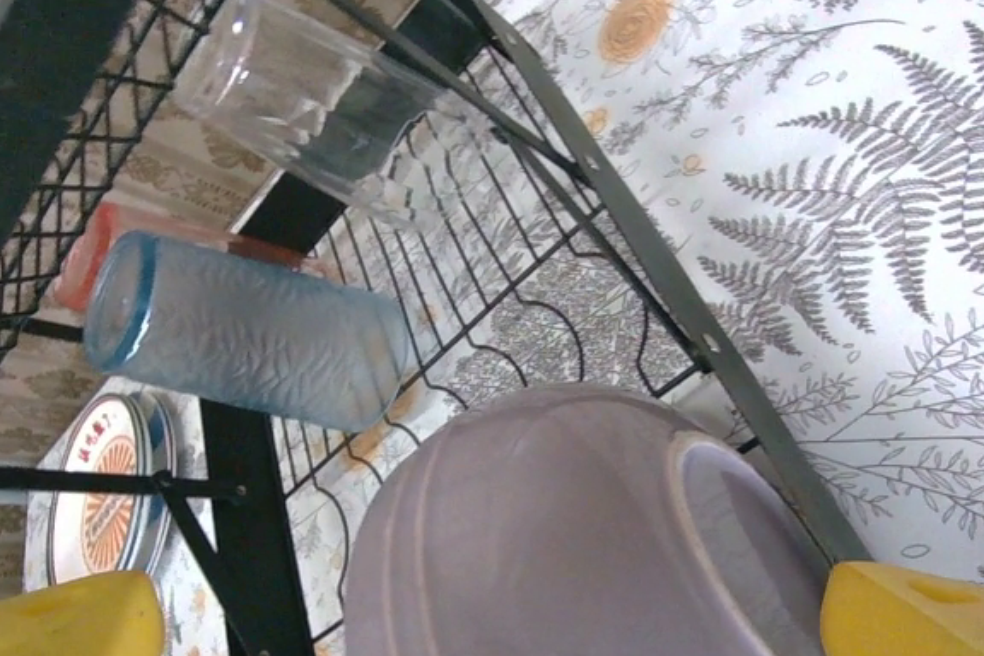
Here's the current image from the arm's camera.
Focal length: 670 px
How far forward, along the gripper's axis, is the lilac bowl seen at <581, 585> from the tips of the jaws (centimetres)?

Roughly 3.0cm.

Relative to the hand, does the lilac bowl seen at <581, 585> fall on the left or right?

Right.

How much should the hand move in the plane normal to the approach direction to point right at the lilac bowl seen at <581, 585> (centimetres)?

Right 1.9cm; down 2.8cm.

